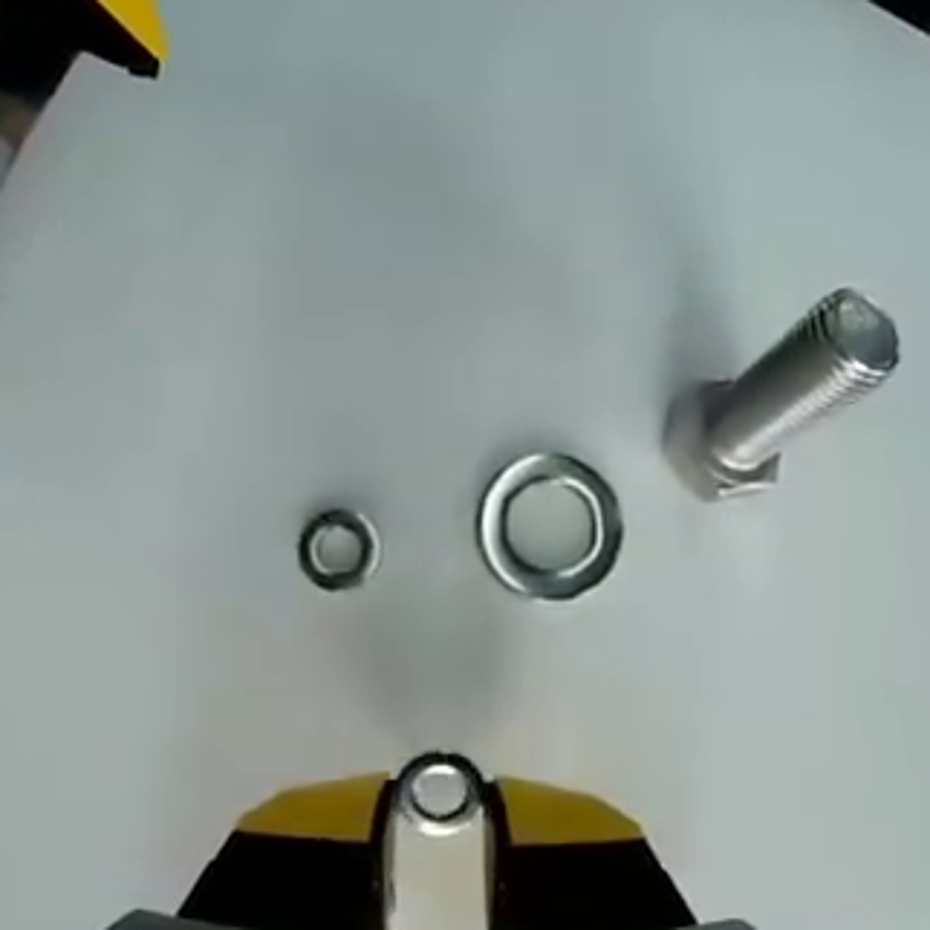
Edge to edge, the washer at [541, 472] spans 34 mm.
